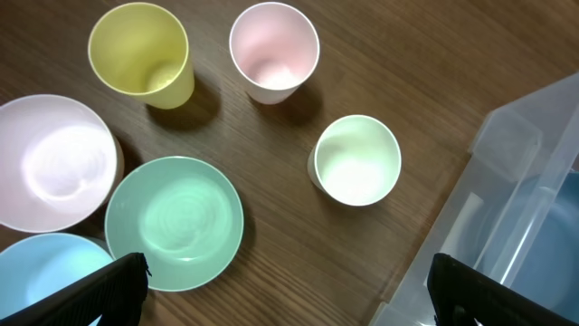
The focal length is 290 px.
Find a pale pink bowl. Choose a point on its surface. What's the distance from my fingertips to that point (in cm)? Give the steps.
Where the fingertips would meet: at (286, 267), depth ≈ 9.5 cm
Pale pink bowl: at (50, 163), depth ≈ 29.4 cm
Forward = object depth − fingertip depth = 29.4 − 9.5 = 19.9 cm
Right of the fingertips ≈ -24.1 cm
Down from the fingertips ≈ -3.4 cm
Distance = √(forward² + right² + down²) = √(19.9² + (-24.1)² + (-3.4)²) = 31.4 cm
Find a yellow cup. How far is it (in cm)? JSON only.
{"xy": [140, 56], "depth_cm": 29.0}
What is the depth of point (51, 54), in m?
0.306
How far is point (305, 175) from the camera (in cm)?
32.7
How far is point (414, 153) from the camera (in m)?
0.345
